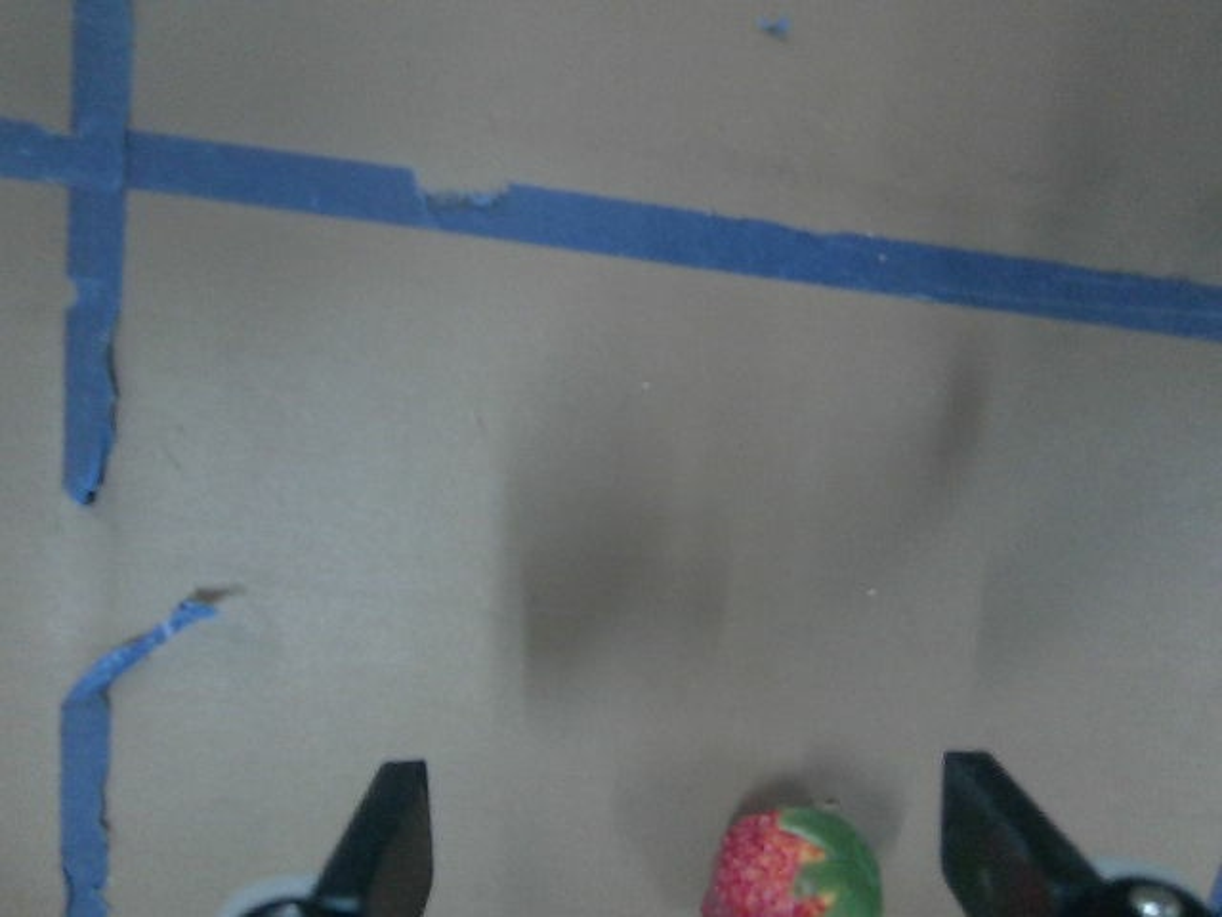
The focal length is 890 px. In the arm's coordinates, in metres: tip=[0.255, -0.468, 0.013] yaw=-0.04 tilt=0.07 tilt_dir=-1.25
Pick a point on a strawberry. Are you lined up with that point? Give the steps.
Strawberry: at (787, 860)
Where the gripper would land: (673, 734)
Error right in the picture ≈ 0.020 m
Error up in the picture ≈ -0.015 m
Picture right, in the arm's axes = (cos(yaw), sin(yaw)) = (cos(-0.04), sin(-0.04)) = (0.999, -0.040)
Picture up, in the arm's axes = (-sin(yaw), cos(yaw)) = (0.040, 0.999)
Move = error right × picture right + error up × picture up = 0.020 × (0.999, -0.040) + (-0.015) × (0.040, 0.999) = (0.019, -0.016) m
Target = tip + move = (0.255, -0.468) + (0.019, -0.016) = (0.274, -0.484) m
Length of the move = √(0.019² + (-0.016)²) = 0.025 m
Lined up (within 0.02 m)? 0.025 ≥ 0.02, so no
